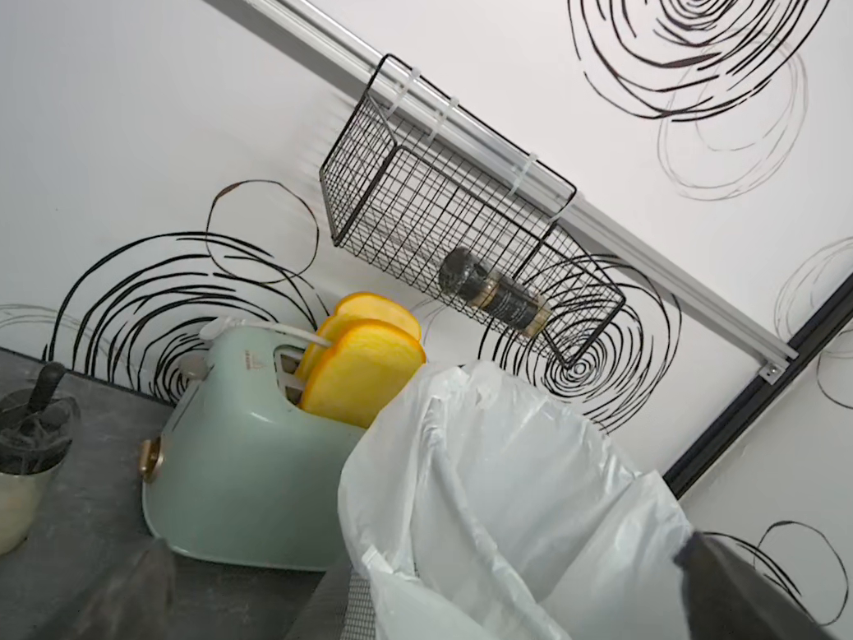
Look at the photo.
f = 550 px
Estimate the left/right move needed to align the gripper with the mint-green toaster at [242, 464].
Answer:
left by 0.143 m
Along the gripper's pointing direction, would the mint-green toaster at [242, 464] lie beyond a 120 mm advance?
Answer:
yes
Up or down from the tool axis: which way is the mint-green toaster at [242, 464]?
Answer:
down
